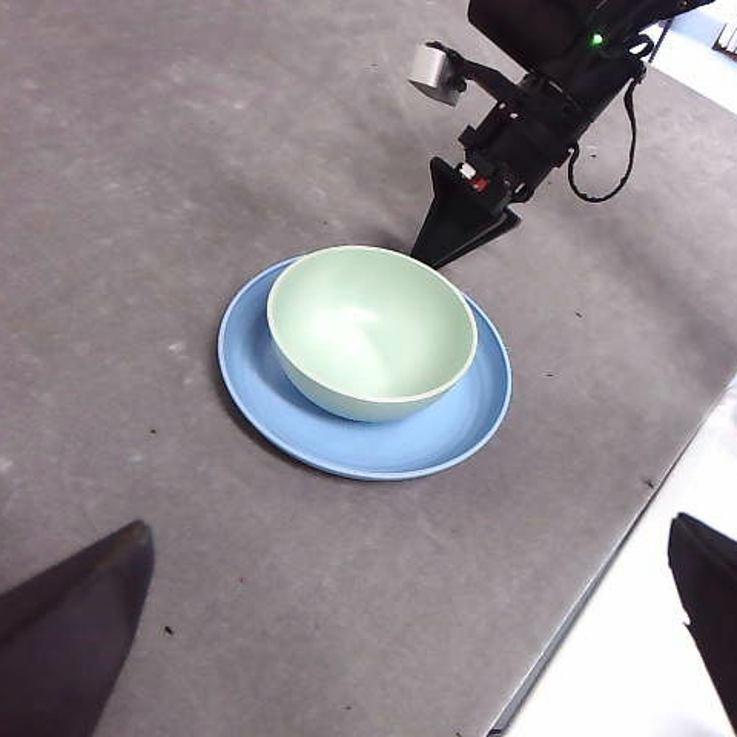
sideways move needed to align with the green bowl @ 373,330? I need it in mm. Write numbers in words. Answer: Left by thirty-one millimetres
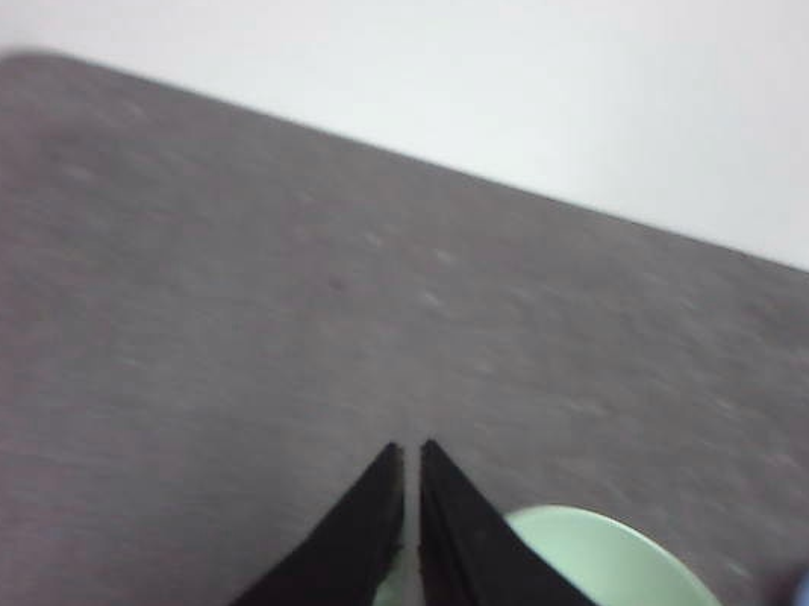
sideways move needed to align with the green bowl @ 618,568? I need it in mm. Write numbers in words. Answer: Right by one hundred three millimetres
